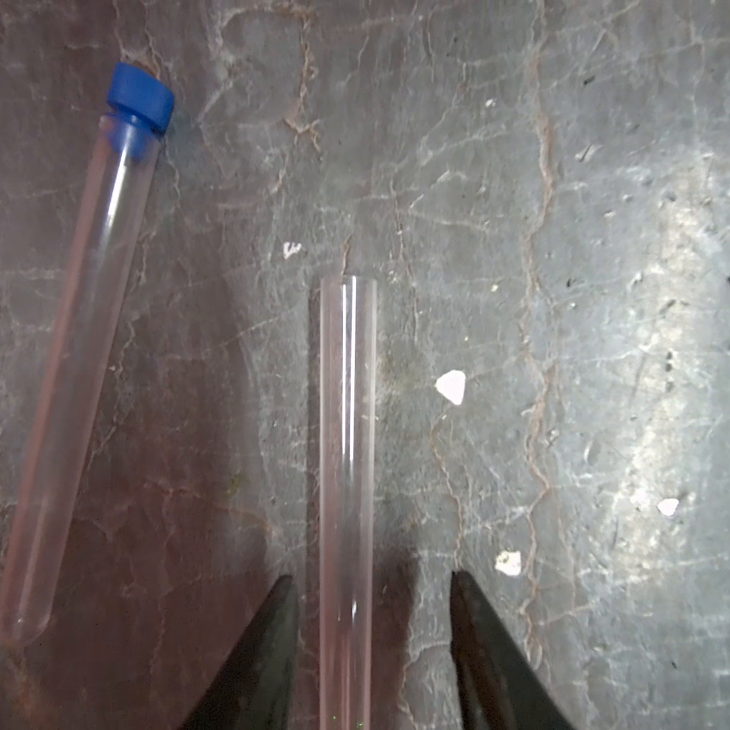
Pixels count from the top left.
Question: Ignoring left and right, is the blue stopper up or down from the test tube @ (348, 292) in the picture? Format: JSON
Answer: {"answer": "up"}

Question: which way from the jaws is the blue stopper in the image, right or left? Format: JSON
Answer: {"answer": "left"}

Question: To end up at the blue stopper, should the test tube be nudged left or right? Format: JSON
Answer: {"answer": "left"}

